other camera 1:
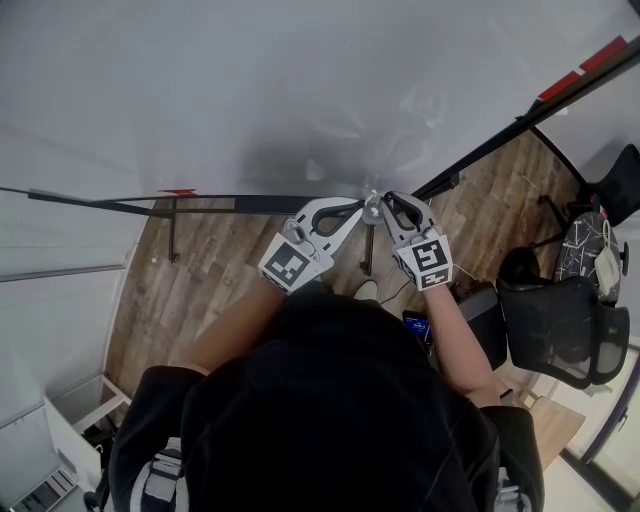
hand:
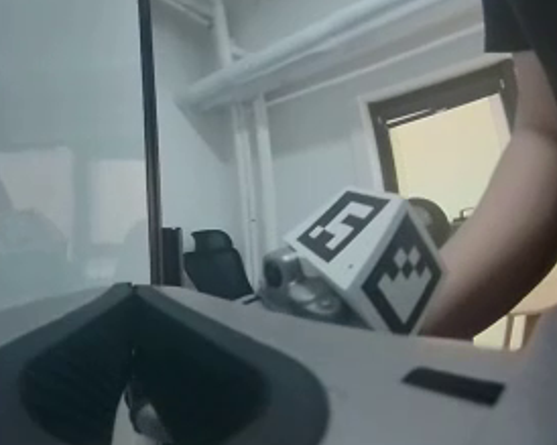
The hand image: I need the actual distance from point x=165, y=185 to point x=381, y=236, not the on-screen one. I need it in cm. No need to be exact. 188 centimeters or so.
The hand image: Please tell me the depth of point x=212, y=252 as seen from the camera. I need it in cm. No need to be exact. The depth is 201 centimeters.
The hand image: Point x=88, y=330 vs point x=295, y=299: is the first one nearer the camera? Yes
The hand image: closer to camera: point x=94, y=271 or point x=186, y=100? Point x=94, y=271, I think.
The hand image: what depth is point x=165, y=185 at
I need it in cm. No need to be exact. 187 centimeters or so.
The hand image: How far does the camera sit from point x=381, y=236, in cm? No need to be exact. It's 17 centimeters away.
